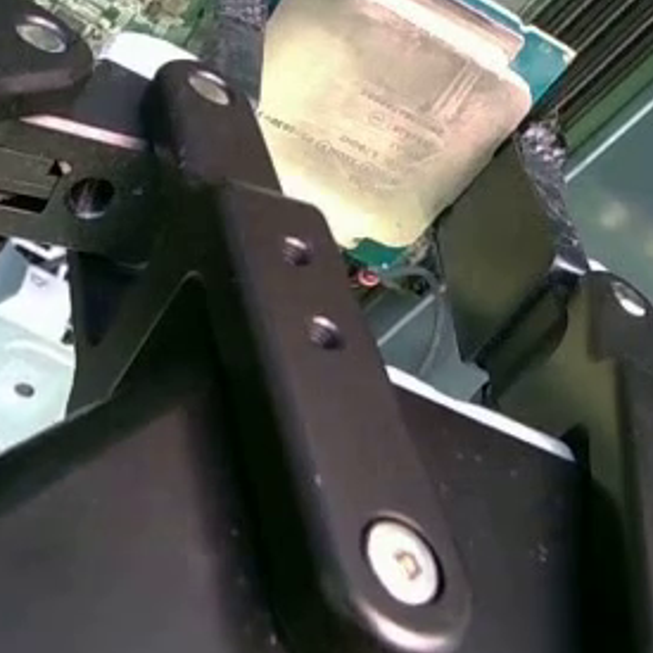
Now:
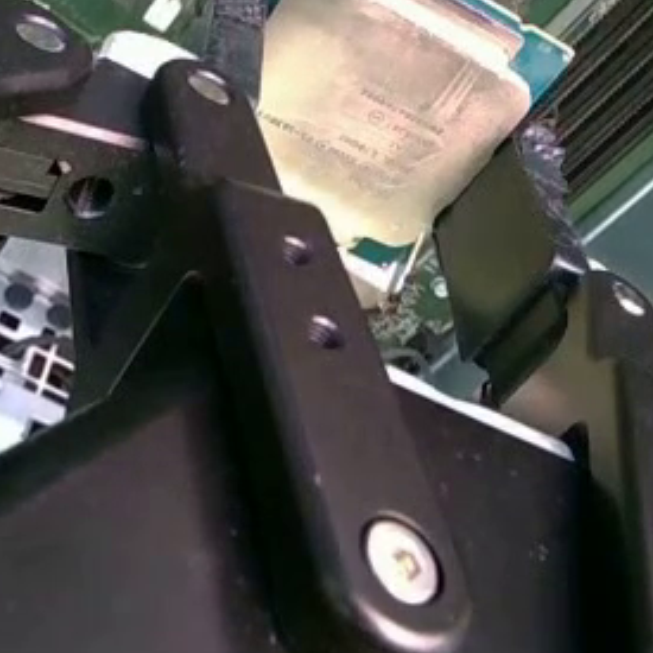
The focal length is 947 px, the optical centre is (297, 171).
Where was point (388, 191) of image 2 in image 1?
moved
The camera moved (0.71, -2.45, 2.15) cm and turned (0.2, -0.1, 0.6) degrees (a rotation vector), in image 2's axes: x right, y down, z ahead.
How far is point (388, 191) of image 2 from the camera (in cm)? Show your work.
In image 1: it moved, so can't triangulate
Depth ≈ 15.5 cm
